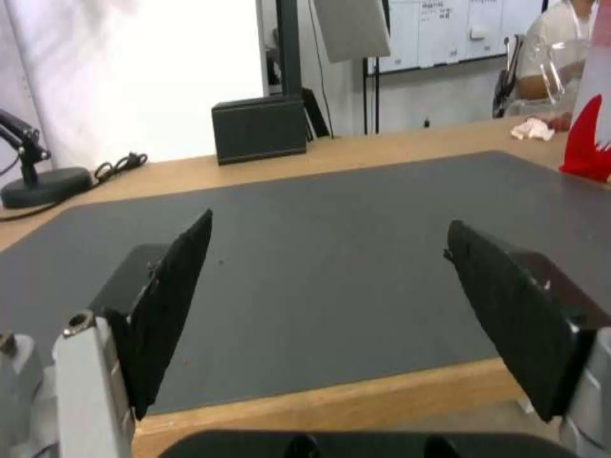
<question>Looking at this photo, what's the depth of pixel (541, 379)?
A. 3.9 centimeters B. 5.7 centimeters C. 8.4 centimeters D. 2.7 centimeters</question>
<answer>C</answer>
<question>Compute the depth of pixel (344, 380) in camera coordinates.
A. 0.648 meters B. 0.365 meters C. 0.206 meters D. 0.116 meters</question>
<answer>C</answer>
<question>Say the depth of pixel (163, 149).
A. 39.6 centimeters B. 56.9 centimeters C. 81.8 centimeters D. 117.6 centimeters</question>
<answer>C</answer>
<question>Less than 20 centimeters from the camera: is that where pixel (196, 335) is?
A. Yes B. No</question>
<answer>B</answer>
